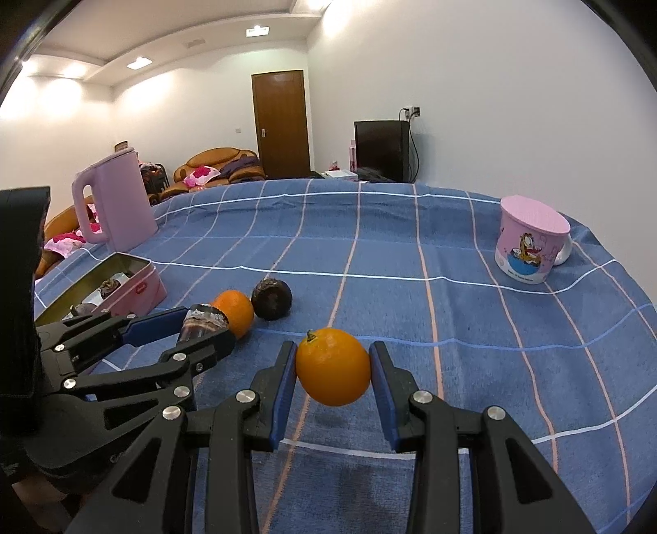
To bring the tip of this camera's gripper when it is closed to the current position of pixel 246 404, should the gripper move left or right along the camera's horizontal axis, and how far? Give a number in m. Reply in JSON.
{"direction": "left", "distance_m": 0.028}

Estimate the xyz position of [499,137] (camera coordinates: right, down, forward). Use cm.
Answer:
(75.3, -65.3, 80.4)

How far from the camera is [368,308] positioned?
231 mm

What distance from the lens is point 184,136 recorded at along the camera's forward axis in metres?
3.153

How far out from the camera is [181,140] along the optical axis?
3179 millimetres

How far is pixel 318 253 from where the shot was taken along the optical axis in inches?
12.82

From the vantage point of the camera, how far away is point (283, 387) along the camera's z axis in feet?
0.278

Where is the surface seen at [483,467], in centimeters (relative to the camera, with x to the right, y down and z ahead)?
(4.3, 5.2, 4.7)

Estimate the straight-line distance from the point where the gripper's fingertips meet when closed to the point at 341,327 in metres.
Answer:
0.084

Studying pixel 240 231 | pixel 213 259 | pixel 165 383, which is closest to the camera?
pixel 165 383

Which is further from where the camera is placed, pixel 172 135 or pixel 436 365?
pixel 172 135

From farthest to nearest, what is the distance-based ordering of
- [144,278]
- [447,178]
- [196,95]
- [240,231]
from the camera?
[196,95] > [447,178] > [240,231] > [144,278]

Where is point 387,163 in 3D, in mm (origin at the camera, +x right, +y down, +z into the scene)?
(390, -833, 1598)

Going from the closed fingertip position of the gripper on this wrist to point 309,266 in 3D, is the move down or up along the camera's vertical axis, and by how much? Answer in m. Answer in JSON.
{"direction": "up", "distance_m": 0.056}

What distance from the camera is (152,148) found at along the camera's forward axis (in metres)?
3.027

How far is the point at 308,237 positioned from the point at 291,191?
0.349 ft

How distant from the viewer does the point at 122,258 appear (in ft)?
0.955

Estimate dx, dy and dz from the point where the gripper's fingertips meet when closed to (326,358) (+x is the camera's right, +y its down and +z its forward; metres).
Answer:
(-0.003, -0.004, -0.023)

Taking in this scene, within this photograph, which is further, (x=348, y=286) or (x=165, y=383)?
(x=348, y=286)

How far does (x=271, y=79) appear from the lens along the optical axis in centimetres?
315.1

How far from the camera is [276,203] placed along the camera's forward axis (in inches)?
16.12

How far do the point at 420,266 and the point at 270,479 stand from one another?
26.0cm

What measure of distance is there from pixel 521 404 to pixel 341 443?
0.134 m

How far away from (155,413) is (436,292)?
0.244m

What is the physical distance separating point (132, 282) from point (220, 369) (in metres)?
0.155

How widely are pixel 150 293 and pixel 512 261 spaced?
0.438m

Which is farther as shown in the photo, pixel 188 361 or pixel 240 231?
pixel 240 231
